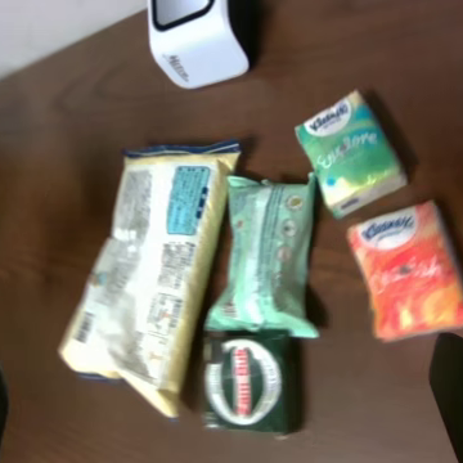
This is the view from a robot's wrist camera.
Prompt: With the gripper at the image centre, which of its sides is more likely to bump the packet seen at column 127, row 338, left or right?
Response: left

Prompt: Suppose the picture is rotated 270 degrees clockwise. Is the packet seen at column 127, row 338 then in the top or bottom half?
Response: bottom

